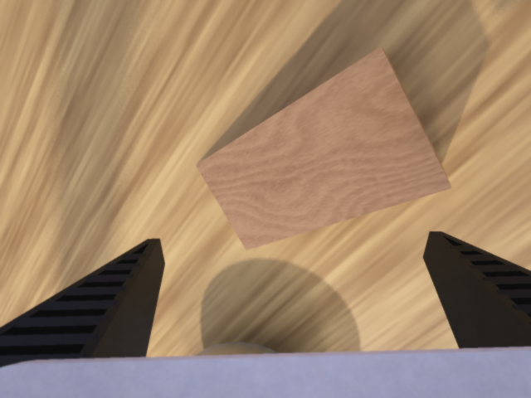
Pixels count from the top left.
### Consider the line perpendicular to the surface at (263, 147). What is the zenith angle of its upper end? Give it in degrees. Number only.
18

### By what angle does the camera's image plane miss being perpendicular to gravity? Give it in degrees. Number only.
26

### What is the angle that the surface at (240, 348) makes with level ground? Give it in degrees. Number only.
77

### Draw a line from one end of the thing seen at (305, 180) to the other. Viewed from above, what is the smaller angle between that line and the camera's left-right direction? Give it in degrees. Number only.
31

